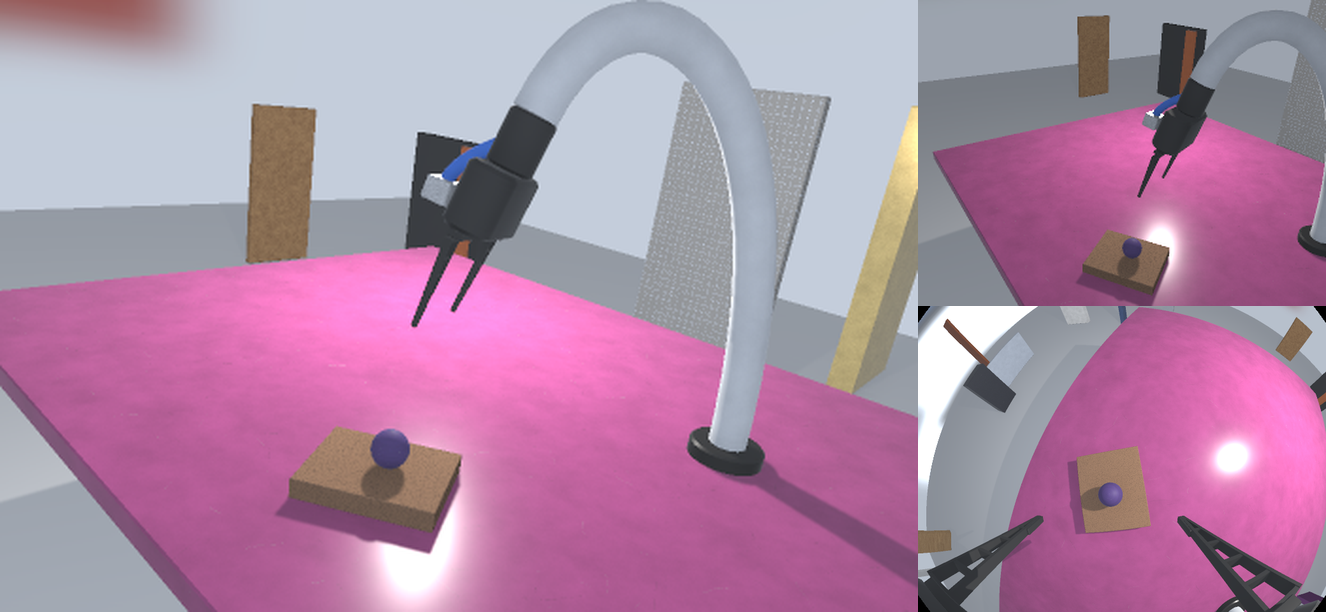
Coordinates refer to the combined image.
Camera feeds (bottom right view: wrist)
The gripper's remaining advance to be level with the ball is 12.1 centimeters.
